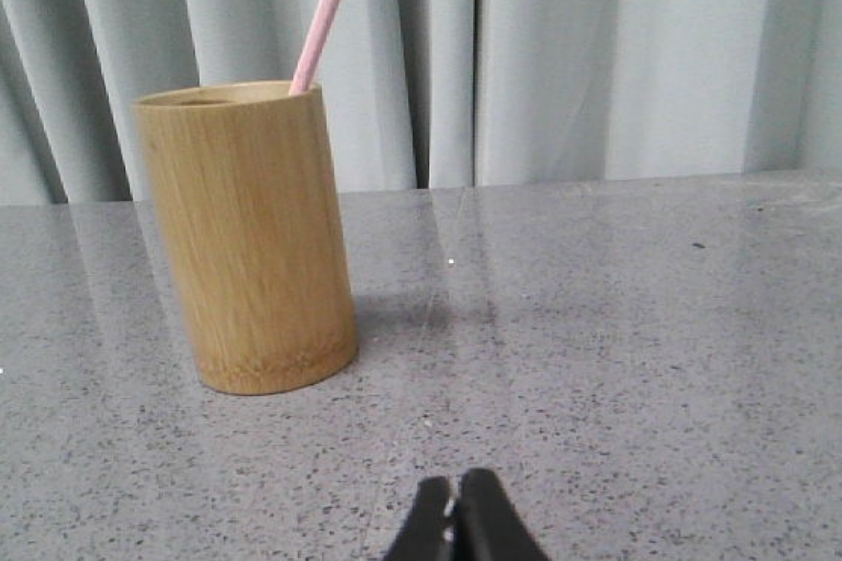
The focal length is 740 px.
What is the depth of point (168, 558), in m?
0.24
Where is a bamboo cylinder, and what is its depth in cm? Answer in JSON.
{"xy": [248, 233], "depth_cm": 30.5}
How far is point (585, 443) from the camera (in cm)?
28.7
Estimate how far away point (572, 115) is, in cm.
67.1
